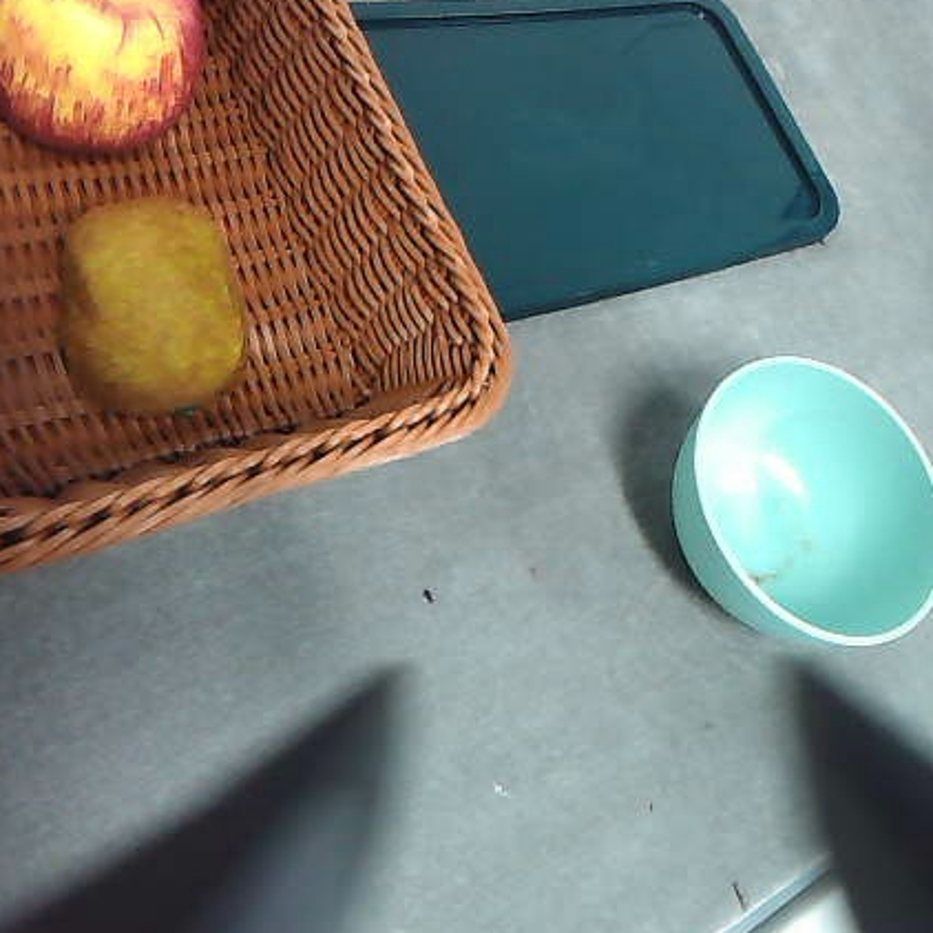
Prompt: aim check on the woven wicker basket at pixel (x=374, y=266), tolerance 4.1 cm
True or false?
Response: false

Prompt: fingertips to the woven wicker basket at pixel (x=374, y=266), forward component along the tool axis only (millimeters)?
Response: 263 mm

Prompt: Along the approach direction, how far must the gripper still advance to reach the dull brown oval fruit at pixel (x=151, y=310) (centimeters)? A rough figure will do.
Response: 19 cm

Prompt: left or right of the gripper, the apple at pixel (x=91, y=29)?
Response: left

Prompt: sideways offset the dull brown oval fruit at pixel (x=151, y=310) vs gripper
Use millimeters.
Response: left: 135 mm

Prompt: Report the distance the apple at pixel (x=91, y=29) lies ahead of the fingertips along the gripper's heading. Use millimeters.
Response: 228 mm

